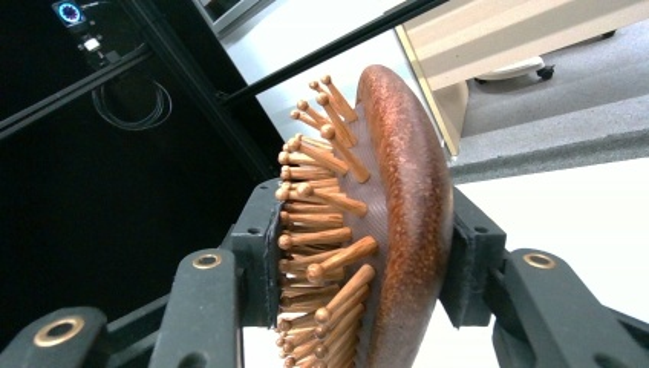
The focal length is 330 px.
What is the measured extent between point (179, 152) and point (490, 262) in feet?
4.708

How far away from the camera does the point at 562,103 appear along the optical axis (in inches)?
52.51

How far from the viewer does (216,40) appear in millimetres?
1235

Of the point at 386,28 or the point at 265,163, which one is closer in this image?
the point at 386,28

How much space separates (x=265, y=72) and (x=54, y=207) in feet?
3.066

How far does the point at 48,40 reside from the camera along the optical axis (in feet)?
3.533

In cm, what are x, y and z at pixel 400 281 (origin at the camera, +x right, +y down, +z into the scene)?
(1.5, 1.9, 6.4)

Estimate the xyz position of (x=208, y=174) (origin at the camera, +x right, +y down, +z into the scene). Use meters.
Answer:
(-0.493, -0.042, 1.431)

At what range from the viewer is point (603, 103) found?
1214 millimetres

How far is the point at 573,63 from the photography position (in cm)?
149.8

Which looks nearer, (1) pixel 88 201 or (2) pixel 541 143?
(1) pixel 88 201

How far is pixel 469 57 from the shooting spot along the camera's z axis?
1183mm

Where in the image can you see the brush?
[383, 223]

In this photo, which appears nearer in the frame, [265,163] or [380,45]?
[380,45]

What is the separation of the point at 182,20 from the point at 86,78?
0.389 meters

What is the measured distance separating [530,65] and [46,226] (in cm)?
200.2

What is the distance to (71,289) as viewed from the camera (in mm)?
1059

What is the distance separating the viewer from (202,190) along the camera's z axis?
4.649 ft
